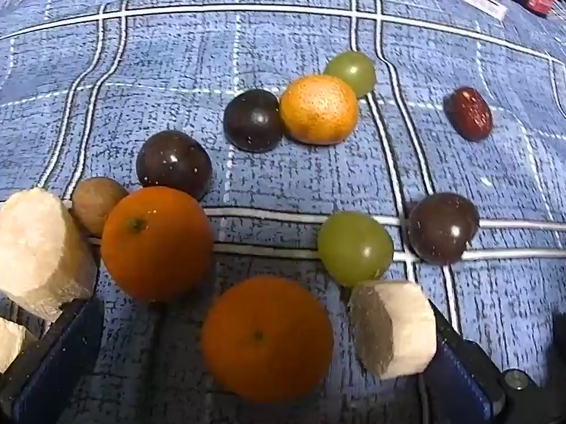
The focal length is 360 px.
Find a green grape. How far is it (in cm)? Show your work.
Position in the image: (354, 248)
Edge pixels: (328, 273), (379, 223)
Apparent size = sqrt((379 - 328)^2 + (273 - 223)^2) = 71 px
Real size: about 2.3 cm
Depth = focal length * real size / apparent size = 360 * 2.3 / 71 = 11.7 cm
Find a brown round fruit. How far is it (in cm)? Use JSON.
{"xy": [97, 205], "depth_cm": 11.3}
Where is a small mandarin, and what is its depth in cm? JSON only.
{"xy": [318, 109], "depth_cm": 13.2}
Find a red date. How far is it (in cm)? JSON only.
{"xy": [468, 112], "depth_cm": 15.0}
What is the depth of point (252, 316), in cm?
8.4
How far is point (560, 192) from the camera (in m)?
0.135
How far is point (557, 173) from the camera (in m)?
0.138
